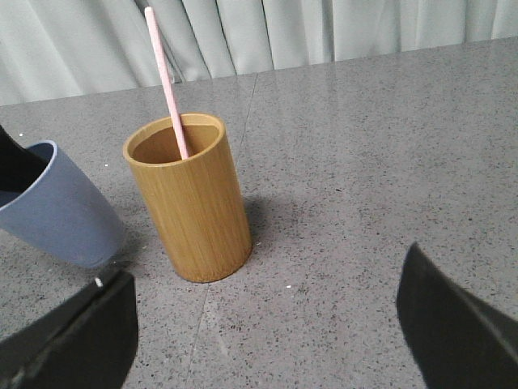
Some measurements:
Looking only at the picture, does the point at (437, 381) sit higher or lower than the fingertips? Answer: lower
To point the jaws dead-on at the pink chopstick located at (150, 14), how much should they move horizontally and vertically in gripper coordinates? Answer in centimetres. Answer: left: 9.0; up: 8.6
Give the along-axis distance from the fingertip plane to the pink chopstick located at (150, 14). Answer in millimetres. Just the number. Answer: 250
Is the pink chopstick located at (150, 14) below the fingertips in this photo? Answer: no
